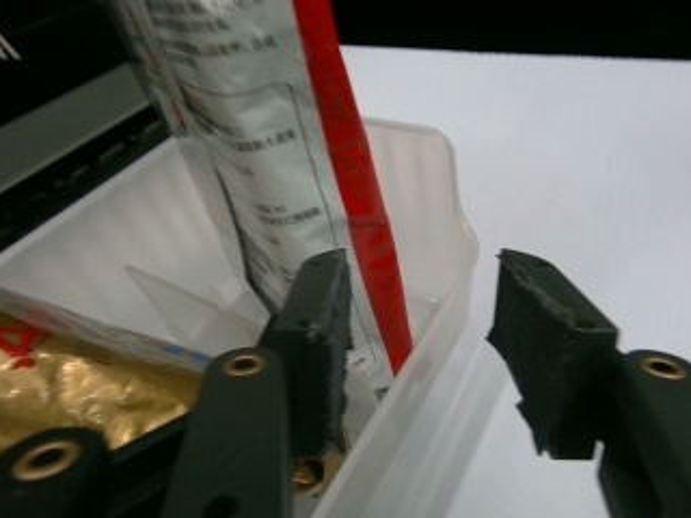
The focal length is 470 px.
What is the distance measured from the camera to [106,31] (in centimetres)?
159.3

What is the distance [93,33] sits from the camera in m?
1.569

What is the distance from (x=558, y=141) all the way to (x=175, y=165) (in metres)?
0.253

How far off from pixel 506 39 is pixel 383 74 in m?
0.876

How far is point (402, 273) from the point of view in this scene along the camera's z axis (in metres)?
0.247

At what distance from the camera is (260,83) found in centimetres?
11.4

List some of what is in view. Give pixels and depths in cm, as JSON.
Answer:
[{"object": "bin wall", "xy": [432, 216], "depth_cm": 21.0}, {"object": "gold packet", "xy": [31, 378], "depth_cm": 10.8}]

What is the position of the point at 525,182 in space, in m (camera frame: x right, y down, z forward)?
(0.118, -0.050, 0.298)

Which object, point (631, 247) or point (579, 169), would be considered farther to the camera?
point (579, 169)

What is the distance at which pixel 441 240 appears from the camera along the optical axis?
0.215 meters

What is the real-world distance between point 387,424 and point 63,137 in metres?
1.622

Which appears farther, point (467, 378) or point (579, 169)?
point (579, 169)

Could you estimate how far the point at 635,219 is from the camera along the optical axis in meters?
0.255

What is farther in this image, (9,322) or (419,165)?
(419,165)

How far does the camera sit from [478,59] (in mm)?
437

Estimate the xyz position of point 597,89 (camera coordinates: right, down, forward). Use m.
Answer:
(0.202, -0.136, 0.359)

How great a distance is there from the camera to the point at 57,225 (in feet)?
0.623

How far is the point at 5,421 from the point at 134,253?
0.403 ft
